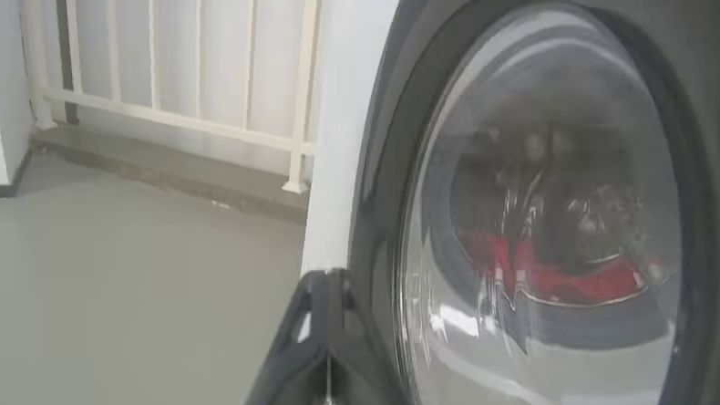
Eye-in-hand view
Prompt: What is the distance between the camera and the spot at pixel <47, 18> in meters?
Response: About 1.3 m.

Prompt: What's the depth of the spot at pixel <209, 166> in this frame in meters?
Response: About 1.4 m.

Prompt: Less than 3 m between the lens and the spot at pixel <78, 143>?
Response: Yes.

Prompt: whether the spot at pixel <200, 117> is farther from the viewer than the spot at pixel <312, 10>
Response: Yes.

